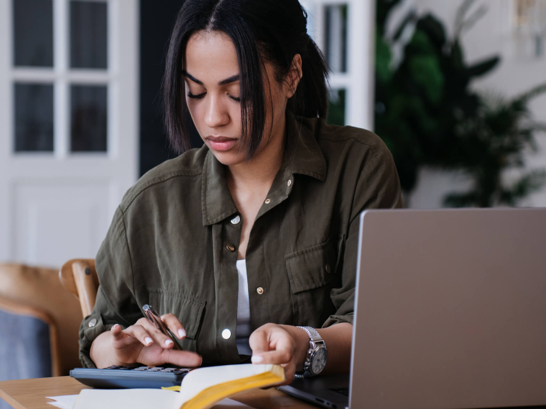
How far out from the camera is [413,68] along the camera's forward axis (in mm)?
4448

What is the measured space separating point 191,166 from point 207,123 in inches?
7.5

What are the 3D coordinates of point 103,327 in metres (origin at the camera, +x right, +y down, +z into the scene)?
(-0.30, 0.22, 1.25)

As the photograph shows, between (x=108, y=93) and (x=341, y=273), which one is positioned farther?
(x=108, y=93)

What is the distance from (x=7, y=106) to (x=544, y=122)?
3.68m

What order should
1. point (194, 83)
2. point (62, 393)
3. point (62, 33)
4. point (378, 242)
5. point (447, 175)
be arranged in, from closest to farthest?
point (378, 242), point (62, 393), point (194, 83), point (62, 33), point (447, 175)

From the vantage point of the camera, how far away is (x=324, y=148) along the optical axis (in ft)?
4.42

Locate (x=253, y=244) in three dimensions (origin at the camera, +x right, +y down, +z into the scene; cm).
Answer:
(-3, 7, 127)

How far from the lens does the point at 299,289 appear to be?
1252 millimetres

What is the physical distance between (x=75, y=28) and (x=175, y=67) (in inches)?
95.2

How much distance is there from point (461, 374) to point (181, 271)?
1.95 ft

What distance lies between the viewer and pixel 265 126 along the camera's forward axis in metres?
1.27

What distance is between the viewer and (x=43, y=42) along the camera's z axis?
3.38m

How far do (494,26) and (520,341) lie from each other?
15.0ft

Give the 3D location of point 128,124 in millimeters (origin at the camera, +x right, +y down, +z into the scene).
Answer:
(-712, -394, 3542)

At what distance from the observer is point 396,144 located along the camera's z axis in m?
4.50

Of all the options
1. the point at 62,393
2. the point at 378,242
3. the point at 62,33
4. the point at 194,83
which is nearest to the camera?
the point at 378,242

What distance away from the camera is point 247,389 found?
2.71 ft

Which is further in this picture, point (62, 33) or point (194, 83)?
point (62, 33)

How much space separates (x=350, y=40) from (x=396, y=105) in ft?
3.09

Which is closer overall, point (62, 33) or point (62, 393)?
point (62, 393)

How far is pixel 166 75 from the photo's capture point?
4.11 ft

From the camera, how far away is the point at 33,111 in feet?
11.1
